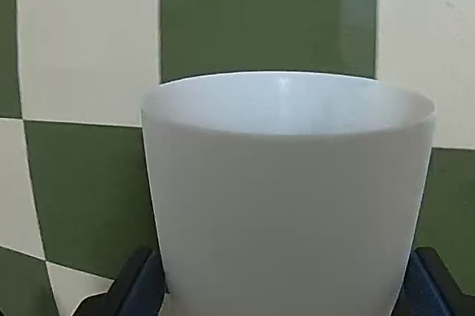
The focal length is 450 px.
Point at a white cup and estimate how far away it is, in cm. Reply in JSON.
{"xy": [284, 181], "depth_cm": 8.0}
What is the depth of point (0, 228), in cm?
21.8
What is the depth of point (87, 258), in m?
0.203
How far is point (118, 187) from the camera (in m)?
0.187
